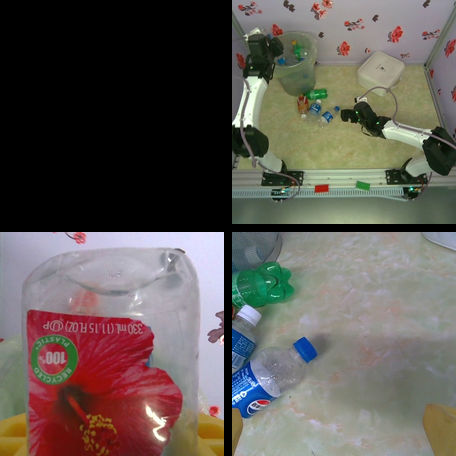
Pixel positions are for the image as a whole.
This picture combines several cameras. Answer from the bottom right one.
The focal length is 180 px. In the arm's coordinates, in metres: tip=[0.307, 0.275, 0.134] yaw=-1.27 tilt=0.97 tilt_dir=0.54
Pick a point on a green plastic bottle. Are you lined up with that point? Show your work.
Green plastic bottle: pixel (255, 286)
Where the gripper would land, going straight down: (368, 428)
Gap right in the image ≈ -0.139 m
Gap up in the image ≈ 0.197 m
Image right, in the arm's axes = (cos(yaw), sin(yaw)) = (cos(-1.27), sin(-1.27)) = (0.296, -0.955)
Image up, in the arm's axes = (-sin(yaw), cos(yaw)) = (0.955, 0.296)
Move = gap right × image right + gap up × image up = -0.139 × (0.296, -0.955) + 0.197 × (0.955, 0.296) = (0.147, 0.191) m
Target = tip + move = (0.307, 0.275) + (0.147, 0.191) = (0.454, 0.466) m
Distance to move = √(0.147² + 0.191²) = 0.241 m
Lined up (within 0.02 m)? 0.241 ≥ 0.02, so no
